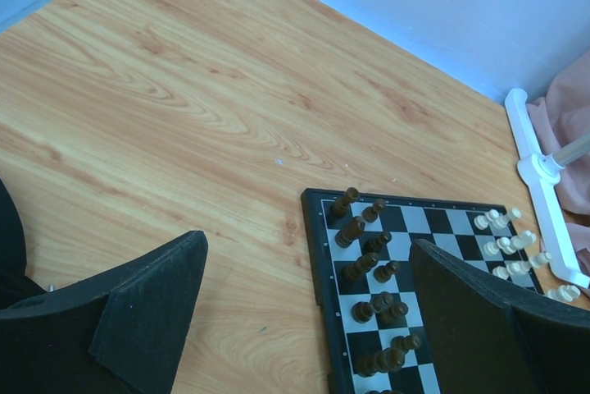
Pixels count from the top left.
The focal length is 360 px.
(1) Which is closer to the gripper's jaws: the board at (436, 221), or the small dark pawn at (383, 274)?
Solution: the small dark pawn
